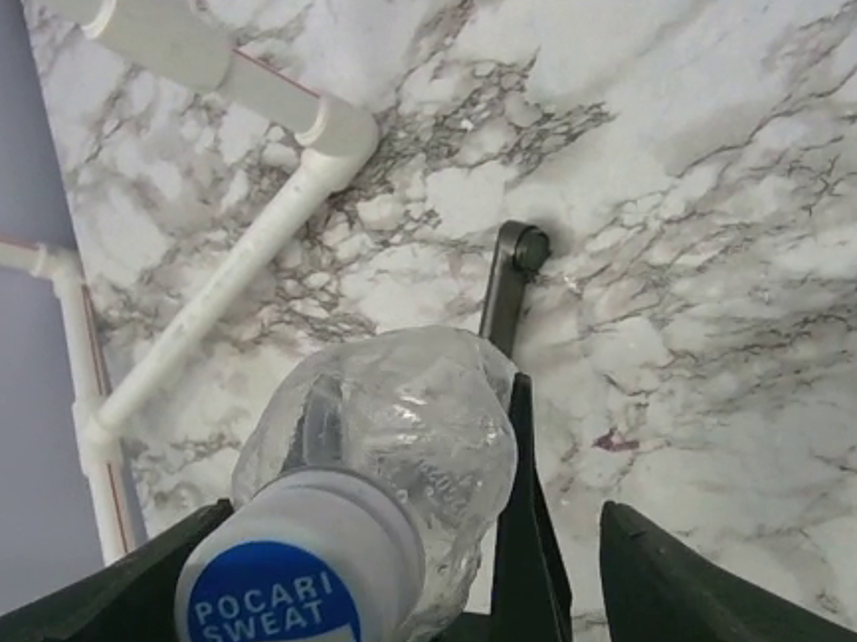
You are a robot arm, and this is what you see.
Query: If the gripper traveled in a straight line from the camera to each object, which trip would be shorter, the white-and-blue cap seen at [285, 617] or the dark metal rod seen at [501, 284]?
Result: the white-and-blue cap
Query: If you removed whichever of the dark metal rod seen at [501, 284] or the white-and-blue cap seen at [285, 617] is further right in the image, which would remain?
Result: the white-and-blue cap
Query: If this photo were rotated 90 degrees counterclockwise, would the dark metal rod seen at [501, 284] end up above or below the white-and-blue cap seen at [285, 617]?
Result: above
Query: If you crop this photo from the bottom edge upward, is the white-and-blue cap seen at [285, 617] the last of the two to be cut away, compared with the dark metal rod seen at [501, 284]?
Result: no
